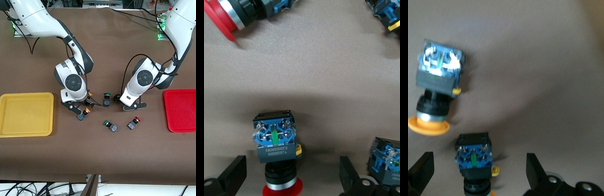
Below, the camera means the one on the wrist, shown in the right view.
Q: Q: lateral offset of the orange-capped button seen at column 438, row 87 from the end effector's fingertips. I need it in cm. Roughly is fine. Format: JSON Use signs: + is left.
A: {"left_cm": 4}
